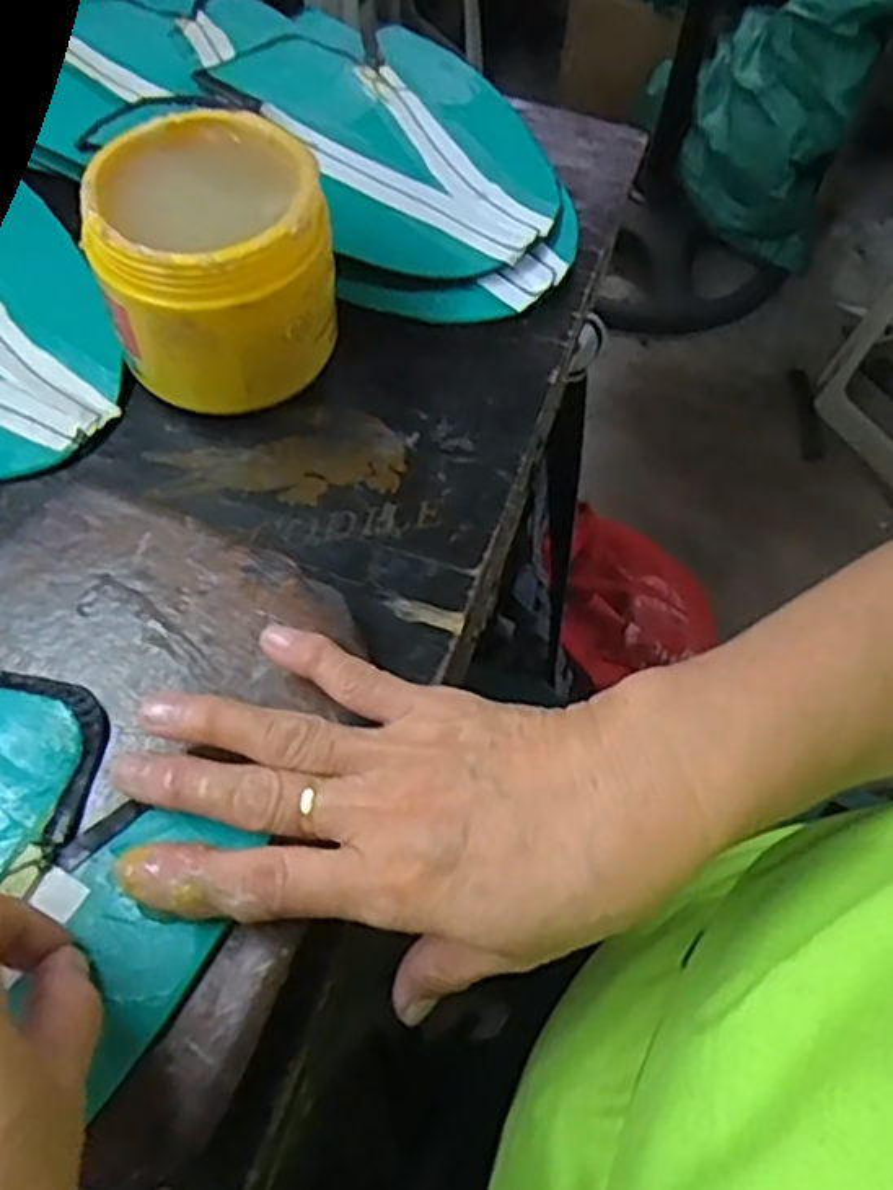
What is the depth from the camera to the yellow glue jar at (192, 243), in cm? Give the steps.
Edge pixels: (207, 109), (207, 415)
Actual size parallel to the image plane ≈ 12.6 cm
Size in the image = 415 − 109 = 306 px
Focal length ≈ 940 px
Depth = focal length × actual size / size in the image = 940 × 12.6 / 306 = 38.7 cm
